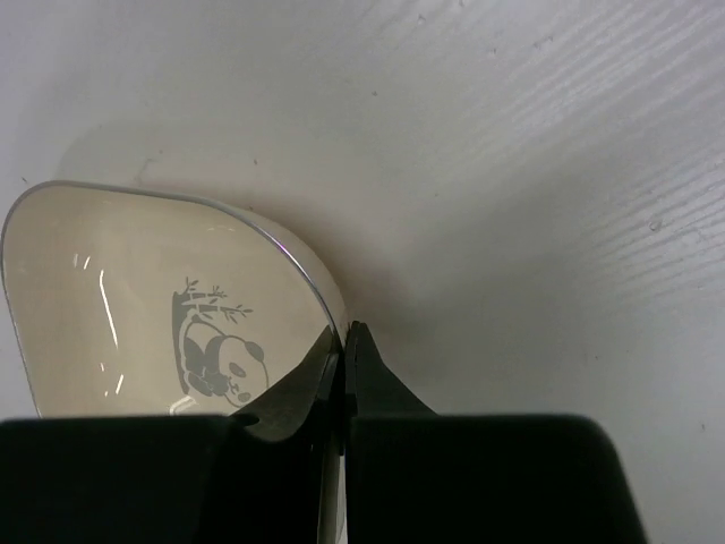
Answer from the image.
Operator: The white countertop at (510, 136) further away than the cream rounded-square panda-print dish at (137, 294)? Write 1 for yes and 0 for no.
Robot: 0
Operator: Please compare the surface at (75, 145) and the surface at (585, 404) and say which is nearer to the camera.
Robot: Between the surface at (75, 145) and the surface at (585, 404), the one closer to the camera is the surface at (585, 404).
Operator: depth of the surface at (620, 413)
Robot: In camera coordinates, the surface at (620, 413) has a depth of 14.0 centimeters.
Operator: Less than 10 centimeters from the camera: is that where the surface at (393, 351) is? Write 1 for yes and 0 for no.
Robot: 0
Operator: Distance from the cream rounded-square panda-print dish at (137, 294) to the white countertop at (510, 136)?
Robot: The direct distance between the white countertop at (510, 136) and the cream rounded-square panda-print dish at (137, 294) works out to 15.3 centimeters.
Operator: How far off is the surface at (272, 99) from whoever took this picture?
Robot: Along the camera's viewing axis, the surface at (272, 99) is 13.5 centimeters out.
